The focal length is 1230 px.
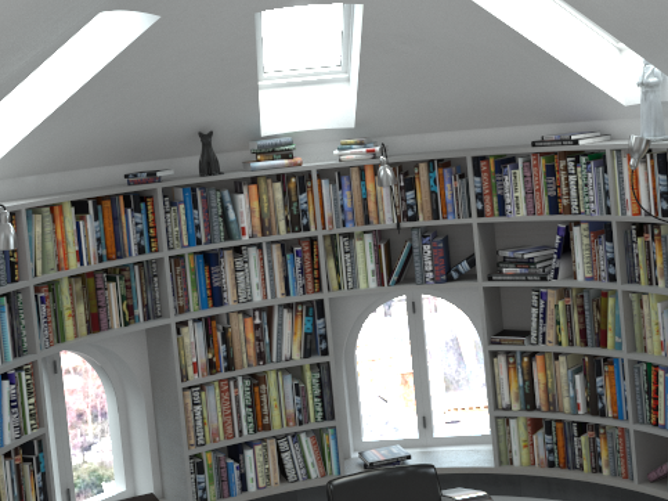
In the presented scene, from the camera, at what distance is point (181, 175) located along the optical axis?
293 inches

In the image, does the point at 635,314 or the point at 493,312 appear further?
the point at 493,312

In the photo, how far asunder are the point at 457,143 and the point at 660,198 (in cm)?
154

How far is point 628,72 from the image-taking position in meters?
6.64

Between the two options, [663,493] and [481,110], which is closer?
[663,493]

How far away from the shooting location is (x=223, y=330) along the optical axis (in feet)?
24.0

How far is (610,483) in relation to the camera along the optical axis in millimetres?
6943

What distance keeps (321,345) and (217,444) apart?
833mm

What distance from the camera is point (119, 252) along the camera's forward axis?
691 centimetres

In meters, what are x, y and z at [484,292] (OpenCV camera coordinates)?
(0.89, 0.25, 7.26)

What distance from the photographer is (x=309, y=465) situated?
7.52 m

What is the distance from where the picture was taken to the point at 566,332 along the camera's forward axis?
7031mm

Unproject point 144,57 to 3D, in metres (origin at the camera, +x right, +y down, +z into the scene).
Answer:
(-0.97, -0.99, 6.28)

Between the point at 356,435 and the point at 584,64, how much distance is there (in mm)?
2903

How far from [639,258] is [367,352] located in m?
25.4

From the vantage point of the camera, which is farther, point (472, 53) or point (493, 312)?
point (493, 312)

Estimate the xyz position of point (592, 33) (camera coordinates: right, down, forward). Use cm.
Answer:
(141, -118, 656)

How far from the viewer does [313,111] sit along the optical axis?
746 cm

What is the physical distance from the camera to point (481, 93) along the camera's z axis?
7042mm

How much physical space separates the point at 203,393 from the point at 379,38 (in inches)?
91.0

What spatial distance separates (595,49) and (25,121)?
9.98 ft
